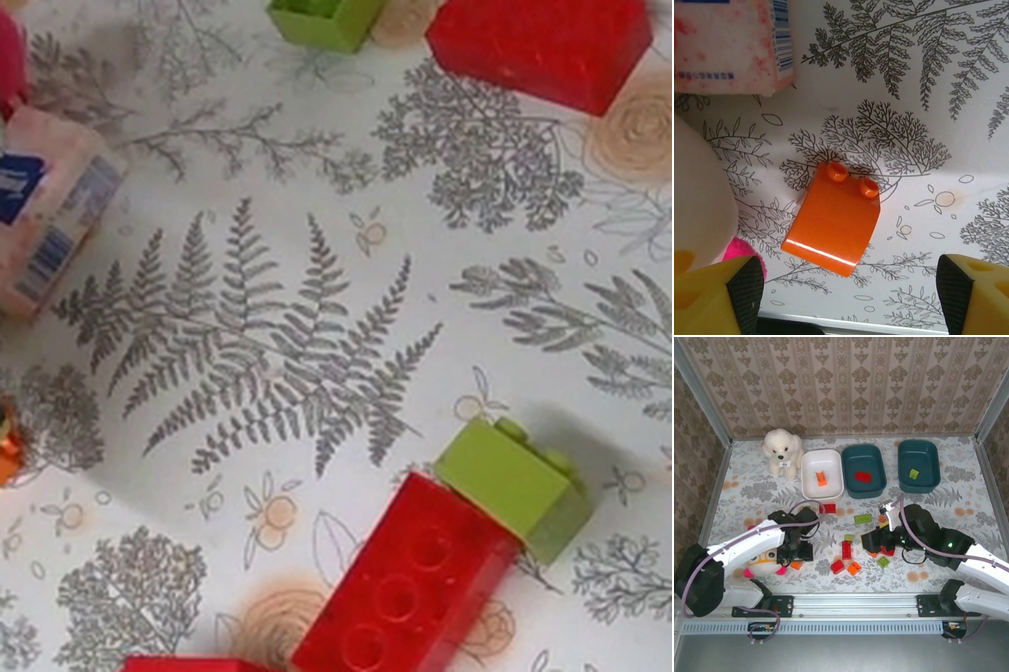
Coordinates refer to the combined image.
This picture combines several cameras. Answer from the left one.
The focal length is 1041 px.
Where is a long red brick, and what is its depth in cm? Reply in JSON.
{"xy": [410, 598], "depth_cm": 27.7}
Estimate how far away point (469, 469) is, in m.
0.272
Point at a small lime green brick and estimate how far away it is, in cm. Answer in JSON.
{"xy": [516, 485], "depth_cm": 26.4}
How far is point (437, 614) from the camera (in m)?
0.272
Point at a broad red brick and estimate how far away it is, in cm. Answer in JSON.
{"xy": [543, 36], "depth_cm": 32.5}
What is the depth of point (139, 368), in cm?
37.9
